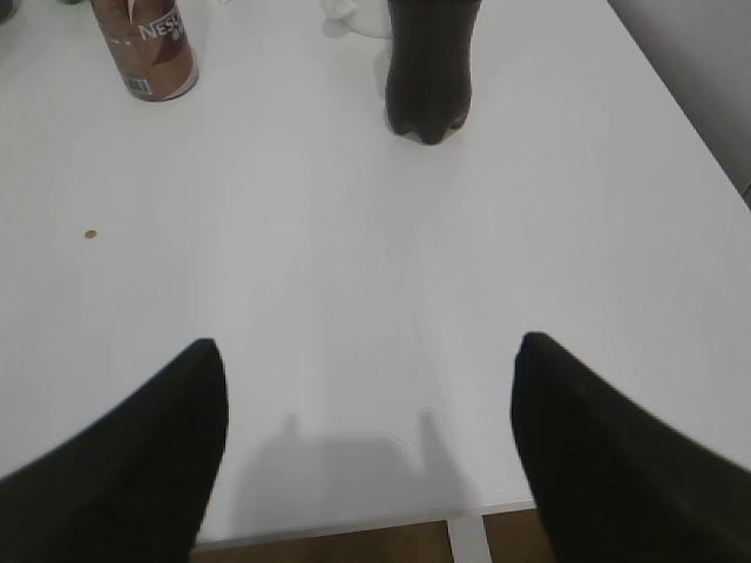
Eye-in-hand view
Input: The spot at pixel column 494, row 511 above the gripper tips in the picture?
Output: no
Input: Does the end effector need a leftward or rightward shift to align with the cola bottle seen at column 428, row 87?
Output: right
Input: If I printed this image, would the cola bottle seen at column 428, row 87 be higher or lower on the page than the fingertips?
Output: higher
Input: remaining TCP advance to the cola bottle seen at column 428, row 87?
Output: about 0.286 metres
